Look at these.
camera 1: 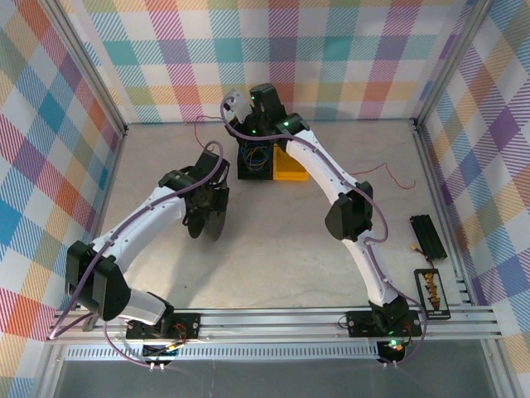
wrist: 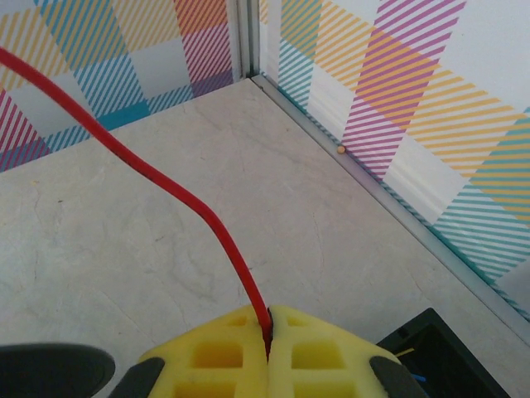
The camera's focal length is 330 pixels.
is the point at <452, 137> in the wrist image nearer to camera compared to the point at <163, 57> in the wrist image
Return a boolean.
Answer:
true
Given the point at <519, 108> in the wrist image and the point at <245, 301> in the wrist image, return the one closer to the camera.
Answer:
the point at <519, 108> in the wrist image
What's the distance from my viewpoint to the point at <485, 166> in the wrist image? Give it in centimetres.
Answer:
approximately 31 cm
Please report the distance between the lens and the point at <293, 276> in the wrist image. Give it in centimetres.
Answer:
approximately 36 cm
